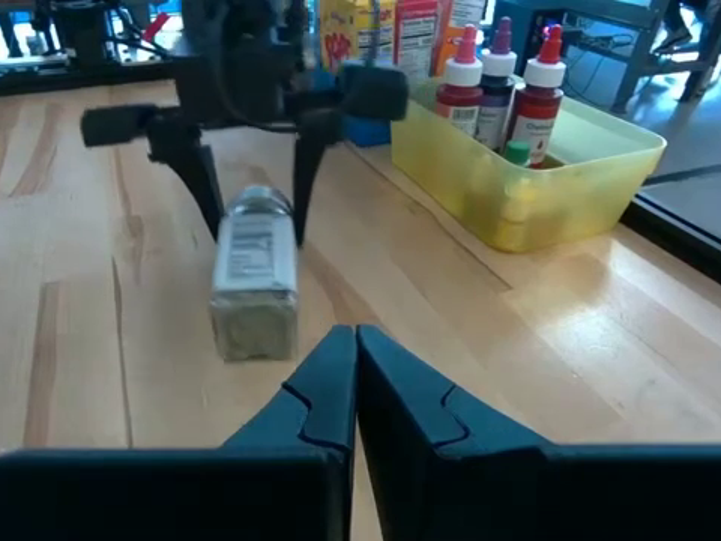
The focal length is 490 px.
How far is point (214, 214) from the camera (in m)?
0.302
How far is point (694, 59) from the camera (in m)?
2.758
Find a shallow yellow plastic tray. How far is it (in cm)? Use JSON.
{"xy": [527, 209], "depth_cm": 30.9}
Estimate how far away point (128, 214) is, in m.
0.375
